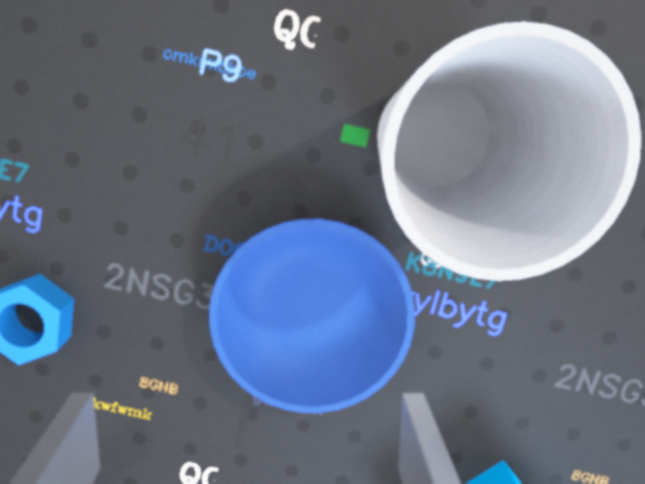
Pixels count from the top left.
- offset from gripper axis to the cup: Right 0.094 metres / up 0.052 metres
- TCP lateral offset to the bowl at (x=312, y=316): Right 0.019 metres
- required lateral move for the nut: Left
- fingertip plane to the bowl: 0.128 metres
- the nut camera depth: 0.271 metres
